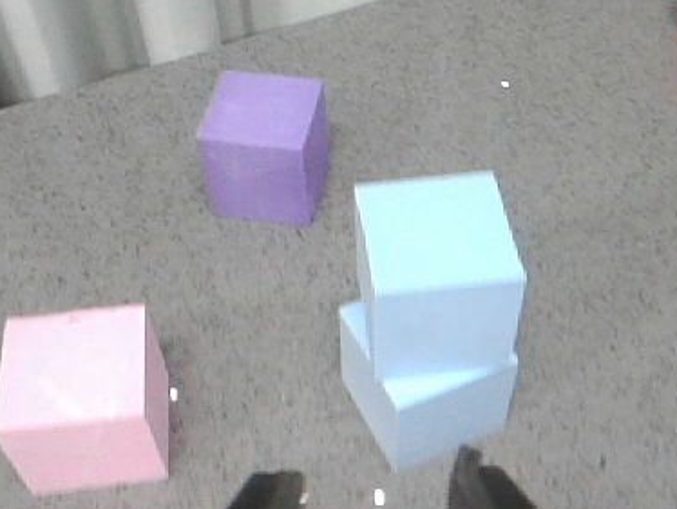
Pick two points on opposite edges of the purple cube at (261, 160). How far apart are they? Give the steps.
Physical size ≈ 8.0 cm
Edge pixels: (256, 218), (271, 75)
Size in pixels = √((271 - 256)² + (218 - 75)²) = 144 px
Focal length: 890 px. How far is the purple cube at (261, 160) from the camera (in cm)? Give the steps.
Depth = focal length × physical size / size in pixels = 890 × 8.0 / 144 = 49.4 cm
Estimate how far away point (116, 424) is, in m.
0.37
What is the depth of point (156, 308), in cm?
47.9
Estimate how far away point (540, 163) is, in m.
0.55
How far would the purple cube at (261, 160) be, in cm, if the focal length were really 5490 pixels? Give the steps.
Depth = focal length × physical size / size in pixels = 5490 × 8.0 / 144 = 305.0 cm
